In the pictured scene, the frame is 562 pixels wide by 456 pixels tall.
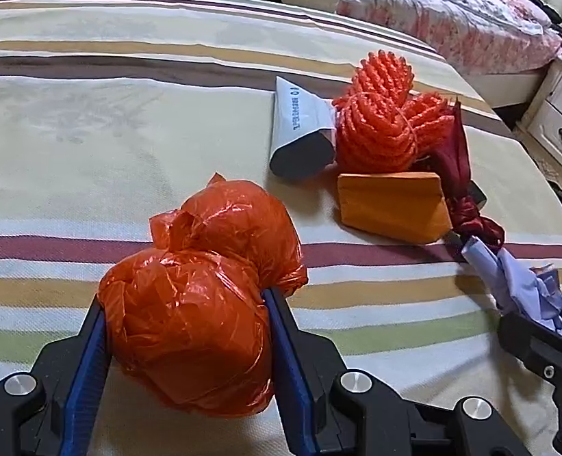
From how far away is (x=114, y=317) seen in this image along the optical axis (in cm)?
9.5

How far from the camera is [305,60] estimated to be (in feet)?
1.002

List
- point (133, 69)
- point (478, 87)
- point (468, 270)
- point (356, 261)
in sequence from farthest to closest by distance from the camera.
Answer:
point (478, 87) → point (133, 69) → point (468, 270) → point (356, 261)

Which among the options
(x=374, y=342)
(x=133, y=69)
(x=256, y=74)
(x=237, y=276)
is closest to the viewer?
(x=237, y=276)

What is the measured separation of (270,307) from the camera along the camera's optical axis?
4.37 inches

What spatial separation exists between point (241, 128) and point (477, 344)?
162 millimetres

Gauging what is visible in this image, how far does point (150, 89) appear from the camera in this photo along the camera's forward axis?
8.77 inches

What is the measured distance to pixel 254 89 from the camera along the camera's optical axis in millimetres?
253

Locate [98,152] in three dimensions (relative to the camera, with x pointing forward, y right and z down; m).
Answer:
(0.179, -0.083, -0.035)

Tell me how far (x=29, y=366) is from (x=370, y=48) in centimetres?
37.6

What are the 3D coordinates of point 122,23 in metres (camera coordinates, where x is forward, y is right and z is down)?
(0.275, -0.115, -0.156)

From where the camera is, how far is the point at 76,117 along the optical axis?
0.624 ft

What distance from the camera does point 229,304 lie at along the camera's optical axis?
0.098m

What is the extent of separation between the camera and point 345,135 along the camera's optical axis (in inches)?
7.59

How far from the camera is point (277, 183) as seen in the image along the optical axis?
0.654ft

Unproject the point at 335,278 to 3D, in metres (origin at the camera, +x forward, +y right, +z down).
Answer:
(0.173, 0.023, 0.021)

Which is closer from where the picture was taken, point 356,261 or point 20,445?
point 20,445

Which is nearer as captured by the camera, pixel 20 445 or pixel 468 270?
pixel 20 445

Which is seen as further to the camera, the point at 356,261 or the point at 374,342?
the point at 356,261

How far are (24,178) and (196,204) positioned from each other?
9.3 centimetres

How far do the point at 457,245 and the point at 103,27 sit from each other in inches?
11.00

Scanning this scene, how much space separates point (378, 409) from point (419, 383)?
0.088 metres
